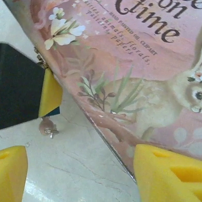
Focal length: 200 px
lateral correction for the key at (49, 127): left
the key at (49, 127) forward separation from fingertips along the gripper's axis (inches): 4
